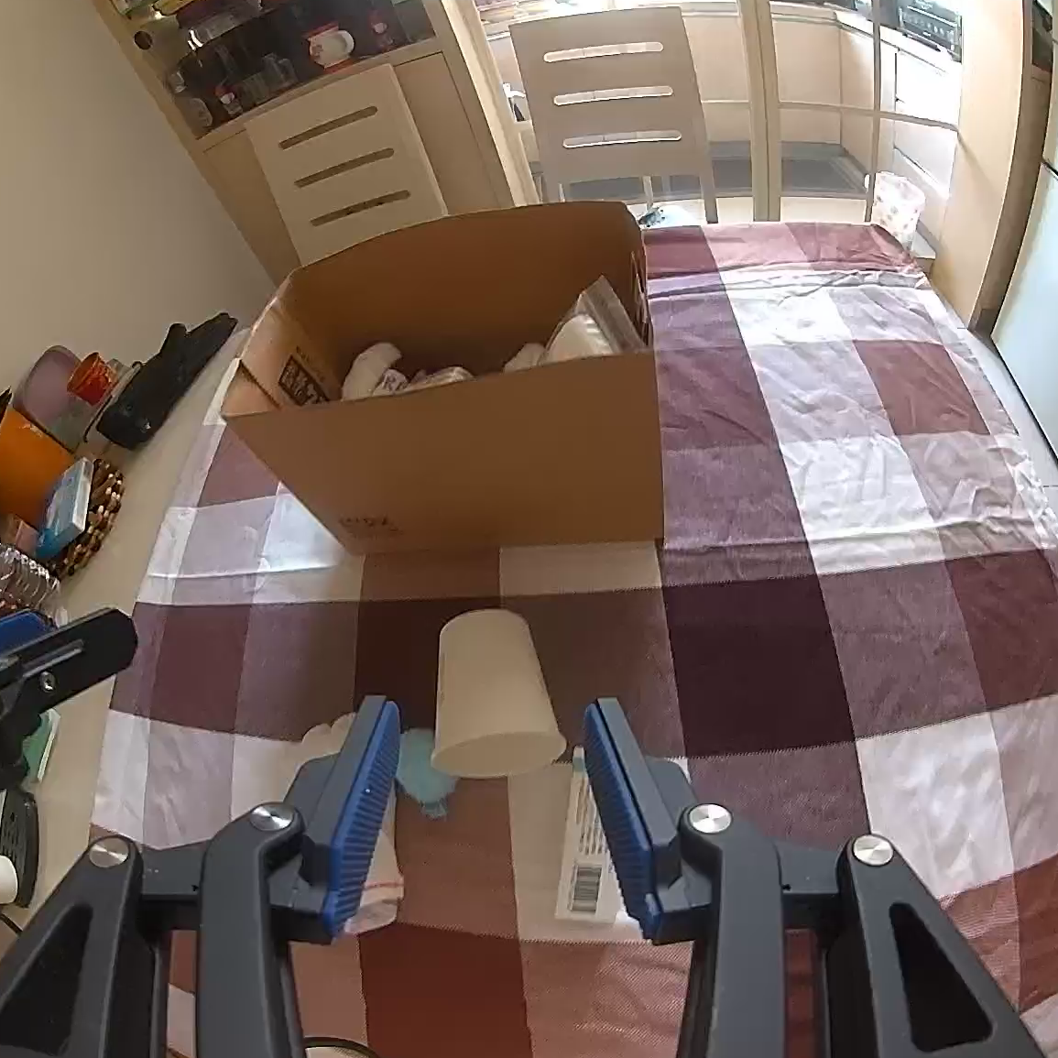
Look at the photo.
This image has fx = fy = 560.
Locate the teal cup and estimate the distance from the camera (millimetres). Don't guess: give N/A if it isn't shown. N/A
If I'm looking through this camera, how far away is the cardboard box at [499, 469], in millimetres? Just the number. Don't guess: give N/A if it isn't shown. 297
